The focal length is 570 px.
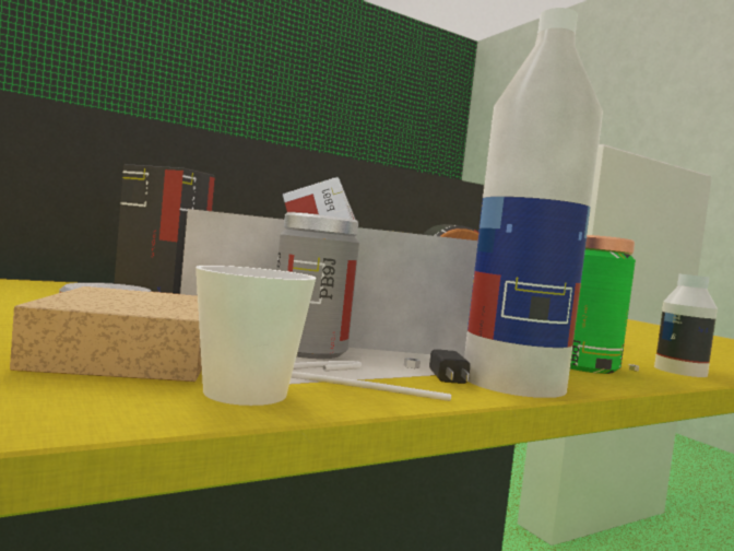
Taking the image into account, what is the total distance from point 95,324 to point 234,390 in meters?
0.108

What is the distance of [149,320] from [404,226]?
0.903 meters

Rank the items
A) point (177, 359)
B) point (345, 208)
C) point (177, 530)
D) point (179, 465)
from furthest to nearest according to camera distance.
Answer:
point (177, 530) → point (345, 208) → point (177, 359) → point (179, 465)

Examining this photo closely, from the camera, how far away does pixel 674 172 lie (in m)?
1.768

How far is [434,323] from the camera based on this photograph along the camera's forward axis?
0.579 m

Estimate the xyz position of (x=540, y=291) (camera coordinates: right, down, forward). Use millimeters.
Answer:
(135, 12, 442)

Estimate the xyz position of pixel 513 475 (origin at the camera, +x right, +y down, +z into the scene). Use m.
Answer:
(0.559, 0.757, 2.162)

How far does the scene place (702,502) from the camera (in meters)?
2.088

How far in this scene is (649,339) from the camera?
911mm

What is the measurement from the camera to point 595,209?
159.0cm

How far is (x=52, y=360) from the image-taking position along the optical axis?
0.375 metres

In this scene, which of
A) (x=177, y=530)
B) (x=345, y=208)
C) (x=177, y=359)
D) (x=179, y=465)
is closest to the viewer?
(x=179, y=465)

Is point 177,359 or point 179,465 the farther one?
point 177,359

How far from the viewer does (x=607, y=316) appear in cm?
56.5

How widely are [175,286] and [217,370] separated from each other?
1.196 ft

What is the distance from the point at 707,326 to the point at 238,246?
50.4 cm

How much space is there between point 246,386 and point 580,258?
0.917 ft

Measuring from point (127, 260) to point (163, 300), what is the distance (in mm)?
280

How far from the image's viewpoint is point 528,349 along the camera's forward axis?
445 millimetres

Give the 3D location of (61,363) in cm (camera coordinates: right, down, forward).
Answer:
(-20.0, 5.8, 37.6)

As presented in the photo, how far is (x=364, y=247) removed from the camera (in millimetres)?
567

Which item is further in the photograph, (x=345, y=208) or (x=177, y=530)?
(x=177, y=530)
